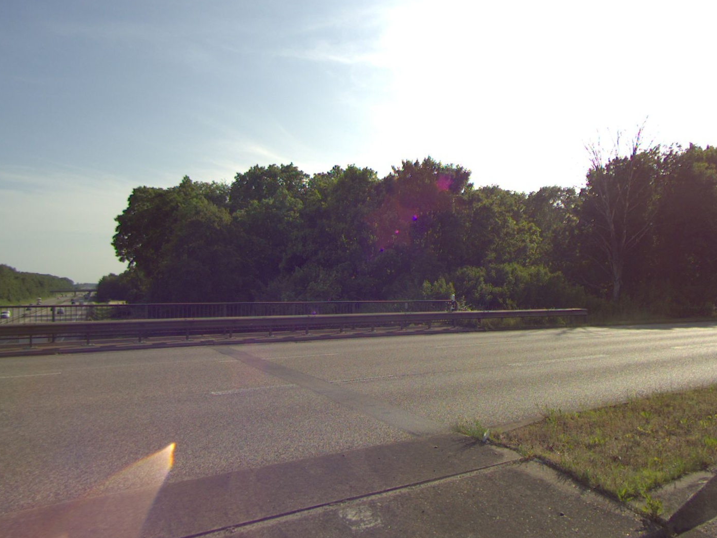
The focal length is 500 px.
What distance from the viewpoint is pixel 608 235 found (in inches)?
1494

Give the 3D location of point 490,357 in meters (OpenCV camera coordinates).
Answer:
(2.71, 1.76, 10.45)

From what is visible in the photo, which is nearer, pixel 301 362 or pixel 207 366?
pixel 207 366

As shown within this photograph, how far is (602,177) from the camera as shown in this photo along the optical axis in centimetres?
4220

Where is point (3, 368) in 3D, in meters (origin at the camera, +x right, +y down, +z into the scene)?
(-6.56, 1.77, 9.11)

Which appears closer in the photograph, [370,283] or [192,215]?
[370,283]

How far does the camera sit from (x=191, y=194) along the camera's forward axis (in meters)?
73.0

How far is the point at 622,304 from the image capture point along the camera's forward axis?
3083cm

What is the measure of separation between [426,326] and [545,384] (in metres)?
11.7

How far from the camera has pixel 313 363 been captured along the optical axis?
943cm

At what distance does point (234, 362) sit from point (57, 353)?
16.5 ft

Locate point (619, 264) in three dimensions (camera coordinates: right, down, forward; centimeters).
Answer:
(1968, -30, 3860)

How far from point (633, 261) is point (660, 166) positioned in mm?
6859

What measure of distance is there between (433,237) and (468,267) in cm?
401

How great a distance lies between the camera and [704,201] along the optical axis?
3587cm

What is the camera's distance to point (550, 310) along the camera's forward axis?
23.2 metres

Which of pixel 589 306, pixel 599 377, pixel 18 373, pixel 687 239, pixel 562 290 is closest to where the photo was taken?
pixel 599 377

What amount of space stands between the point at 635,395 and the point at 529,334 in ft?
36.5

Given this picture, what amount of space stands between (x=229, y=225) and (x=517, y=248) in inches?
1273

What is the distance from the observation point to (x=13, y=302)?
1347 centimetres

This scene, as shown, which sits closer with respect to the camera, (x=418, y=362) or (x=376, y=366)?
(x=376, y=366)

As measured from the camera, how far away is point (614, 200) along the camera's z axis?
39.6 m

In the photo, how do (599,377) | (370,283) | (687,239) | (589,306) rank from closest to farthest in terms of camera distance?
(599,377), (589,306), (370,283), (687,239)
